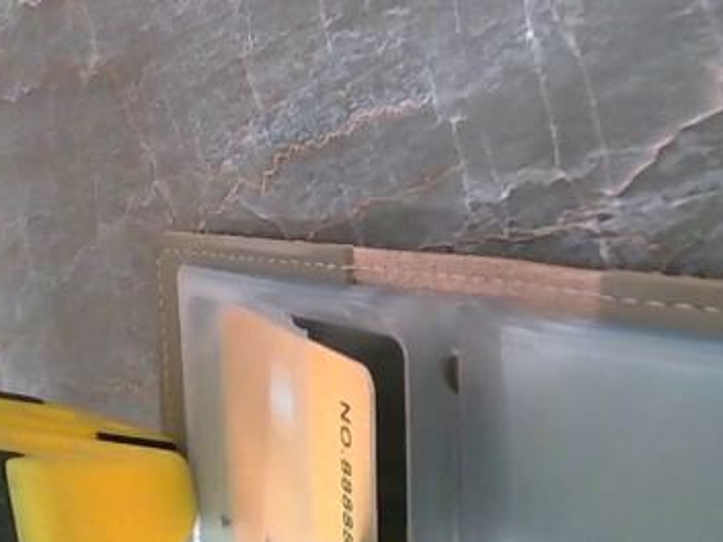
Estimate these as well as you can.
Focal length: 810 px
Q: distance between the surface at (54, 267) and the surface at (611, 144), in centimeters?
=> Somewhere around 15.9 cm.
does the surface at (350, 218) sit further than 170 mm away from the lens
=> nope
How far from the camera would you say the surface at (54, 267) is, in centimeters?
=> Depth: 21.0 cm.
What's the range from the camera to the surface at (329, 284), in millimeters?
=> The depth is 134 mm.
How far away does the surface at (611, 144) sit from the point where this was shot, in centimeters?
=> Its depth is about 9.5 cm.
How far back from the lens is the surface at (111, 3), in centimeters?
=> It's 17.3 cm away.
